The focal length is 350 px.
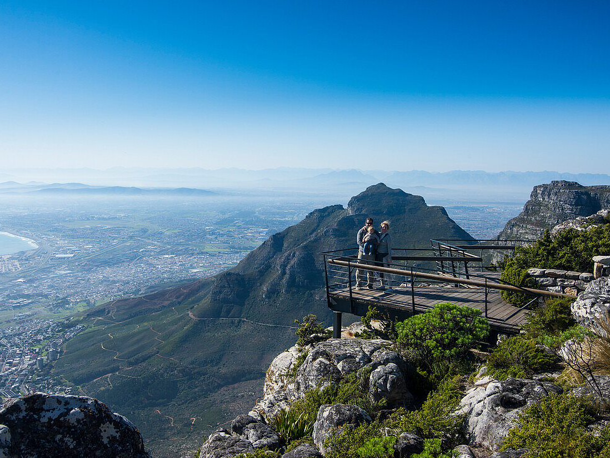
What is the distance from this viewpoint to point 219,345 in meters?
63.8

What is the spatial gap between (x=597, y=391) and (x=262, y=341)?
63.2 metres

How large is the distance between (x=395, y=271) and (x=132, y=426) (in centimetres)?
700

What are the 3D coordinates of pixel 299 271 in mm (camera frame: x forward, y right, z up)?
(77868, -1416, -9644)

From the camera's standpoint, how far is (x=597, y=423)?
12.9 ft

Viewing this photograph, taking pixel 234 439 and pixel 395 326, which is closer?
pixel 234 439

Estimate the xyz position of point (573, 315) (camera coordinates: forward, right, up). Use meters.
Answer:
(6.68, 4.96, -1.61)

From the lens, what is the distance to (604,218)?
14.2 meters

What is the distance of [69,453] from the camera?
366cm

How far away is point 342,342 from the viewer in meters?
8.58

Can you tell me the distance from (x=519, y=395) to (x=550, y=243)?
8.13 metres

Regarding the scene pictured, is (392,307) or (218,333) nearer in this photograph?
(392,307)

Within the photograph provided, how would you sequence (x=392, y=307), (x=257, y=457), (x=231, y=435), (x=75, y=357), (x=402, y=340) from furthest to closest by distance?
1. (x=75, y=357)
2. (x=392, y=307)
3. (x=402, y=340)
4. (x=231, y=435)
5. (x=257, y=457)

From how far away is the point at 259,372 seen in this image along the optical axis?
5534 cm

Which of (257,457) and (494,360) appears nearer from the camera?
(257,457)

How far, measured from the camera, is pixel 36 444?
354 cm

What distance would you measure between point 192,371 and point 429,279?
5536 cm

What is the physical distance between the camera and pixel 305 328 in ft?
33.8

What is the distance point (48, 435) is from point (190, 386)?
5638 centimetres

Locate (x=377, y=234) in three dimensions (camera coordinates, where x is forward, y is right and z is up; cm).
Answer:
(1209, 246, -20)

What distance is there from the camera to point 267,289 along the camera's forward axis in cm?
7689

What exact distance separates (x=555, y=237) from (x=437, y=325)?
7156mm

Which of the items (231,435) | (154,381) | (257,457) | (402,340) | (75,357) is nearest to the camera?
(257,457)
